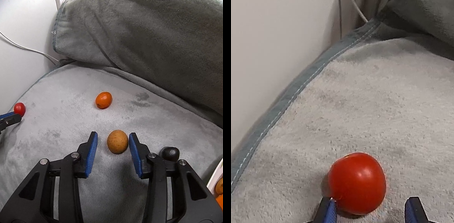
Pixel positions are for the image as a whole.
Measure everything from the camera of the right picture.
Determine the physical width of the red tomato at (357, 183). Answer in cm. Digits only.
2.9
Who's farther from the camera here, the grey blanket at (414, 118) or the red tomato at (357, 183)?
grey blanket
